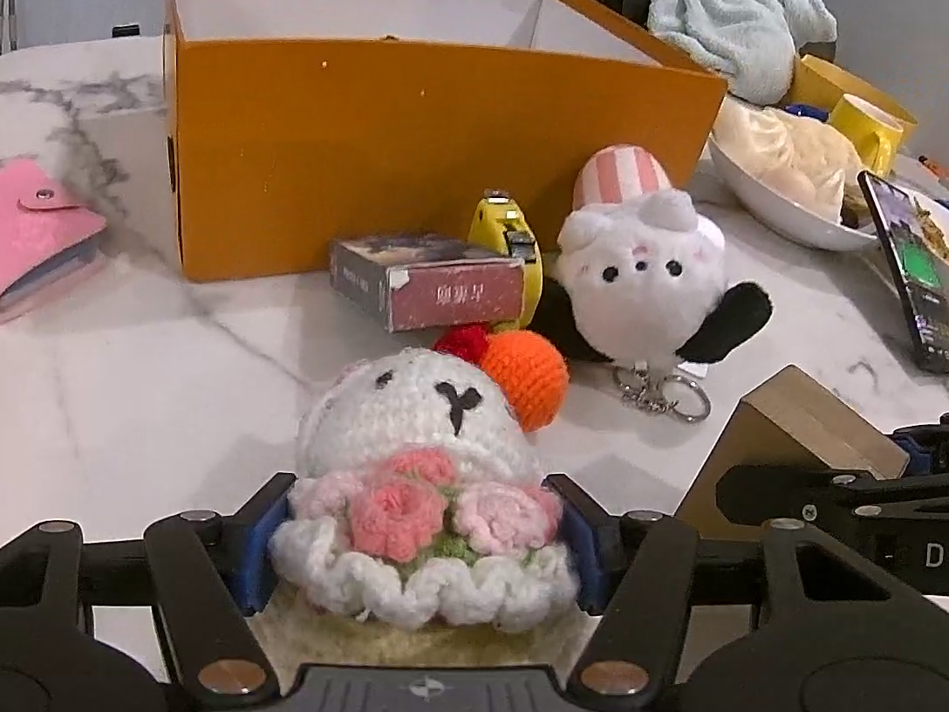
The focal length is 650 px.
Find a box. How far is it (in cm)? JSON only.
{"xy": [340, 96], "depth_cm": 25.6}
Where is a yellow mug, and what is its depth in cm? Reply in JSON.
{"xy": [863, 124], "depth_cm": 53.2}
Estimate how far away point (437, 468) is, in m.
0.125
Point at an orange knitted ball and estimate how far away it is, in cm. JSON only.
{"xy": [524, 364], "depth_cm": 23.8}
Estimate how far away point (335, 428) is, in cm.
14.4
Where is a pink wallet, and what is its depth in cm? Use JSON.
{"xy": [11, 234], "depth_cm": 26.8}
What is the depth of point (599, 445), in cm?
26.5
